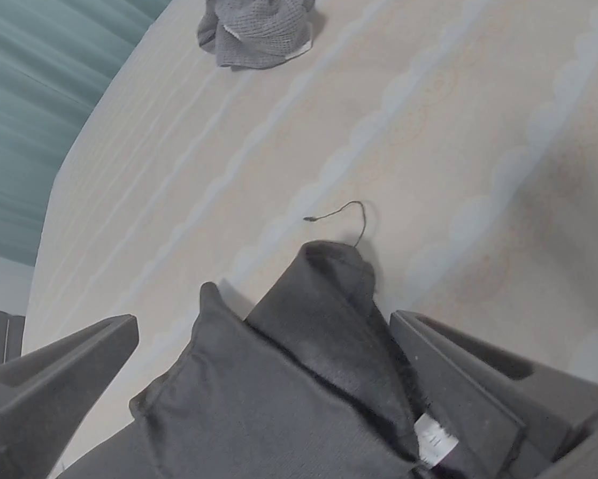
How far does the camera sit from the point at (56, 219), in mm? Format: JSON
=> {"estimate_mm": 664}
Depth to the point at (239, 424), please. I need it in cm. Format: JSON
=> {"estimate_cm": 13.5}
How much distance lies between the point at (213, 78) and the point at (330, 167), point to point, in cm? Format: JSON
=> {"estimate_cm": 21.8}
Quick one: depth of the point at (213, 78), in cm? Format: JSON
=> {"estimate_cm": 27.6}
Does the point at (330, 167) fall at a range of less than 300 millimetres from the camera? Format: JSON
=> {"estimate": true}
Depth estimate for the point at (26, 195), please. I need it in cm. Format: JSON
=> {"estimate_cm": 126.0}
